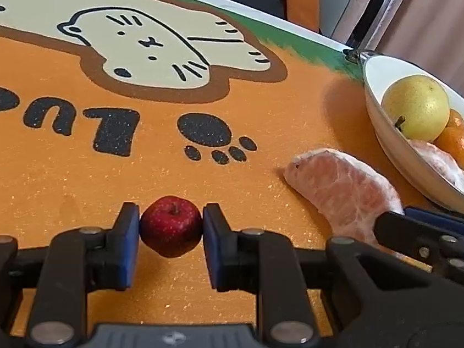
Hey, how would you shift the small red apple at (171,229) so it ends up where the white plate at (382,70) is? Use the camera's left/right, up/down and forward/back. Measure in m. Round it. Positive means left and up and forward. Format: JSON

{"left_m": -0.21, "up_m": 0.08, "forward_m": 0.22}

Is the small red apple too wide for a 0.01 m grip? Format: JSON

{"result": true}

